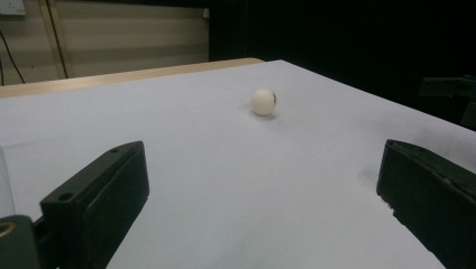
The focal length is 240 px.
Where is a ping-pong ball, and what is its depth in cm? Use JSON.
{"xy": [263, 98], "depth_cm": 35.3}
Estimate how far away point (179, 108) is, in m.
0.36
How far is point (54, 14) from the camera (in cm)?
115.0
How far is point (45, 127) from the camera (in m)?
0.27
